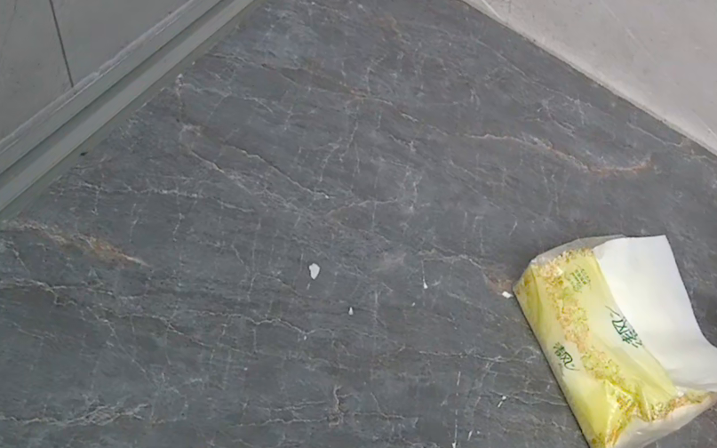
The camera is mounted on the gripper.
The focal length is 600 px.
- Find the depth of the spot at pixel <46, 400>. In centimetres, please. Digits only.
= 32.4
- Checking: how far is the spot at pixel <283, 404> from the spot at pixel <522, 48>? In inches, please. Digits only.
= 15.4
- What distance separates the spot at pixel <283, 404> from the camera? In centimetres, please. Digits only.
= 33.7
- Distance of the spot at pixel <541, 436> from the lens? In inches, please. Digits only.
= 13.6
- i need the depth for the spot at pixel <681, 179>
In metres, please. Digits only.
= 0.506
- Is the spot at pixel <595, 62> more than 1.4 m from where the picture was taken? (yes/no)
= no
